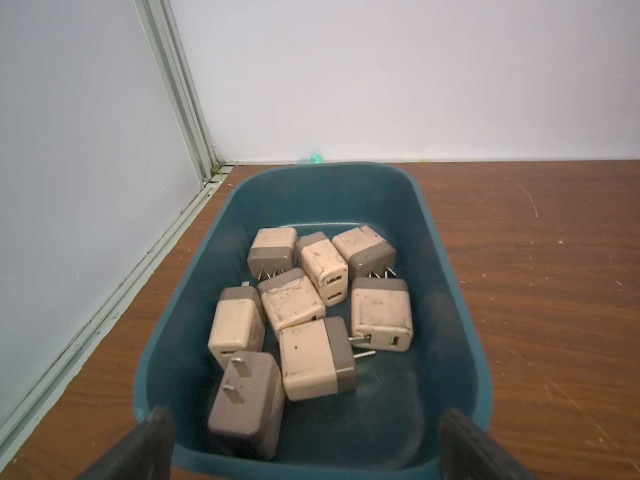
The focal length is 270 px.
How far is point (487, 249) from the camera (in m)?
0.257
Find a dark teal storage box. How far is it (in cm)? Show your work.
Pixel: (363, 434)
Edges: (159, 321), (471, 321)
Apparent size = 471 - 159 = 312 px
True size: about 16.2 cm
Depth = focal length * true size / apparent size = 270 * 16.2 / 312 = 14.0 cm
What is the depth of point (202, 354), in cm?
17.4
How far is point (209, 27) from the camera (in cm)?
38.8
